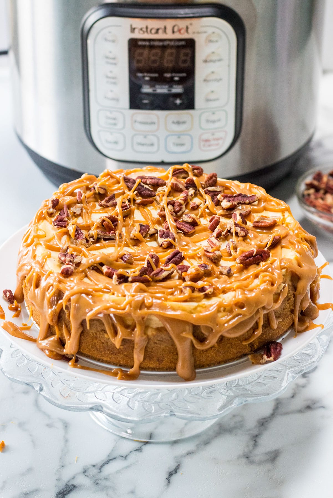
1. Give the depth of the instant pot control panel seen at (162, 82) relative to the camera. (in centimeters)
75.3 centimeters
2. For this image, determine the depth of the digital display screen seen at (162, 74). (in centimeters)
74.9 centimeters
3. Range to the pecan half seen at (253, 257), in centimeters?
61.7 centimeters
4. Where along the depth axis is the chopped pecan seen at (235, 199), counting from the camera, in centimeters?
68.3 centimeters
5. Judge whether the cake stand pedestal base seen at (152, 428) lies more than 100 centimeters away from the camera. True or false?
false
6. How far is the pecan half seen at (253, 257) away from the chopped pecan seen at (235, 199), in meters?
0.079 meters
